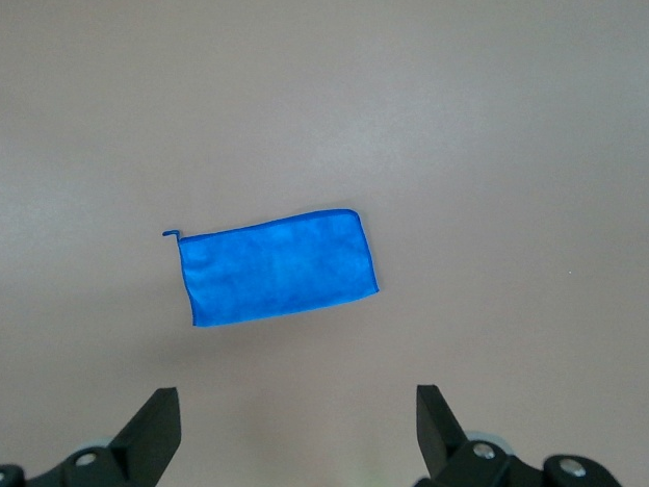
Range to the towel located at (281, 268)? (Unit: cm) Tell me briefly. Seen from the camera, the towel located at (281, 268) lies at a depth of 63.5cm.
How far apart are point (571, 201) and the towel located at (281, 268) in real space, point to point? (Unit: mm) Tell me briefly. The distance from point (571, 201) to the towel located at (281, 268) is 469mm.
